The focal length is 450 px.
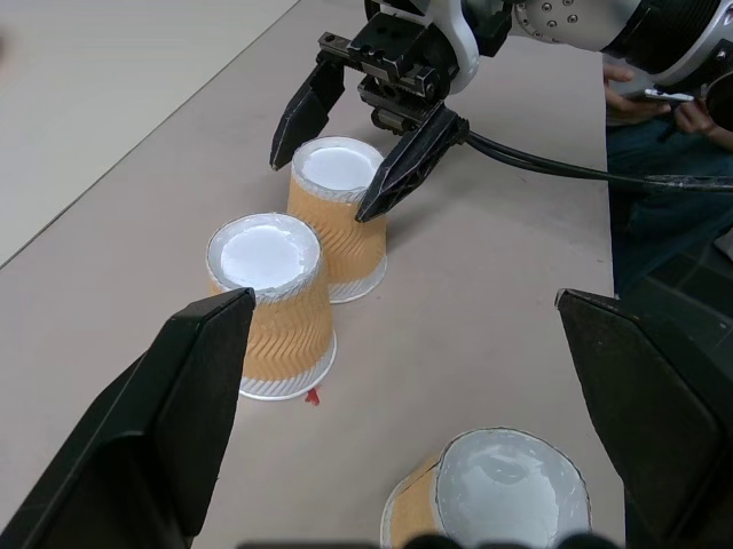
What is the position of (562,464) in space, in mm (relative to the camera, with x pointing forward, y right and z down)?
(156, 68, 65)

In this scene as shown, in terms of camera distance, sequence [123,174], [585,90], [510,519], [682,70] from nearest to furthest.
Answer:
[510,519] → [682,70] → [123,174] → [585,90]

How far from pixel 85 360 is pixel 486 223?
0.280 m

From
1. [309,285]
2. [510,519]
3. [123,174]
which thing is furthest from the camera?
[123,174]

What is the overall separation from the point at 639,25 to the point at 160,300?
331 millimetres

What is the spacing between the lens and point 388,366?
0.866 feet

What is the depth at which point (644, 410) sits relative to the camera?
0.239ft

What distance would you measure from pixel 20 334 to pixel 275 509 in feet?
0.593

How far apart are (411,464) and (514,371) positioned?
0.279 ft

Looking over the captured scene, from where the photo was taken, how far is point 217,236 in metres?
0.221

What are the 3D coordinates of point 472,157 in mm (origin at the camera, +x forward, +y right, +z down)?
(395, 91, -106)

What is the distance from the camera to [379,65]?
254mm

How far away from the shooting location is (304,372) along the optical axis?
24.8 centimetres

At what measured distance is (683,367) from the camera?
2.63 inches

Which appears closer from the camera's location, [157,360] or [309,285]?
[157,360]

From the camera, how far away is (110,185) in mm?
339

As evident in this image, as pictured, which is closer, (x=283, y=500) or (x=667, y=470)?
(x=667, y=470)

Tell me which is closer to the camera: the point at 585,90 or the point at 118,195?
the point at 118,195

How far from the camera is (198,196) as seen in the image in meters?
0.337

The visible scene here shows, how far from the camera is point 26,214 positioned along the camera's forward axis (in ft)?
1.021

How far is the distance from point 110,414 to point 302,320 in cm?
16.2

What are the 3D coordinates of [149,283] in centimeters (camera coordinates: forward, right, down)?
(28.7, -13.9, 0.3)

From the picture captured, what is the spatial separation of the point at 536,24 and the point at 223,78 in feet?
0.963
